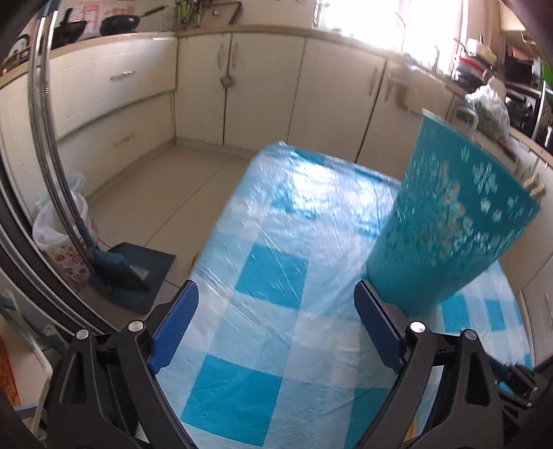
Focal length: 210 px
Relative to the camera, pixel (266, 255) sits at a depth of 194 mm.
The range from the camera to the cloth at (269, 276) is 178 mm.
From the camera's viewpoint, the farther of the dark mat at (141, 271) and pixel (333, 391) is the dark mat at (141, 271).
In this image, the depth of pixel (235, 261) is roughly 183 mm.
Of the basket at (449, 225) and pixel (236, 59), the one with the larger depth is pixel (236, 59).
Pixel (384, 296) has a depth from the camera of 172 mm.
